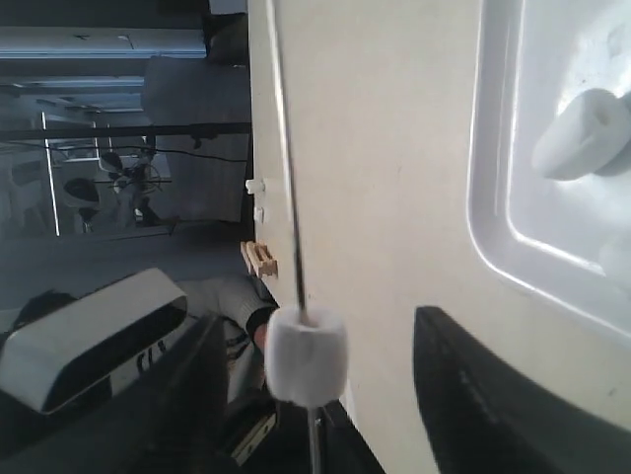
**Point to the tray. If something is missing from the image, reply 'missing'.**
(493, 197)

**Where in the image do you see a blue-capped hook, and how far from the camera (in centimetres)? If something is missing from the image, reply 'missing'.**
missing

